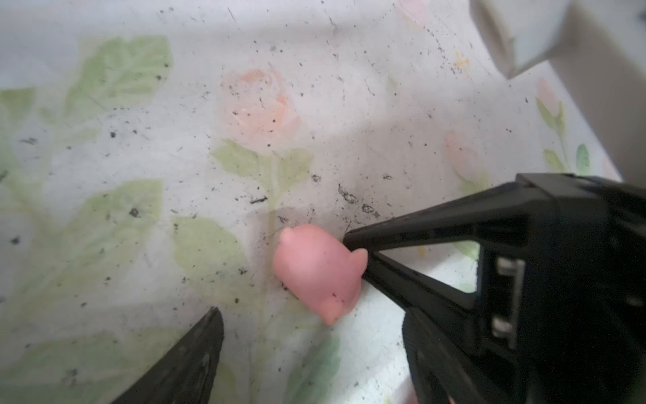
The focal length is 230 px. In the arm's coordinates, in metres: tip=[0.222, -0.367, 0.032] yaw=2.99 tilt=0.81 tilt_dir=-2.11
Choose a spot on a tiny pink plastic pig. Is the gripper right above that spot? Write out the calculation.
Tiny pink plastic pig: pixel (317, 268)
Going straight down, the gripper lands at: (298, 315)
Error right in the image: about 0.000 m
Error up in the image: about 0.022 m
Image right, in the arm's axes = (cos(yaw), sin(yaw)) = (cos(2.99), sin(2.99)) = (-0.989, 0.151)
Image up, in the arm's axes = (-sin(yaw), cos(yaw)) = (-0.151, -0.989)
Move = error right * image right + error up * image up = 0.000 * (-0.989, 0.151) + 0.022 * (-0.151, -0.989) = (-0.003, -0.022) m
Target = tip + move = (0.222, -0.367) + (-0.003, -0.022) = (0.219, -0.389) m
Length of the move = sqrt((-0.003)^2 + (-0.022)^2) = 0.022 m
Lined up (within 0.02 m)? 0.022 >= 0.02, so no
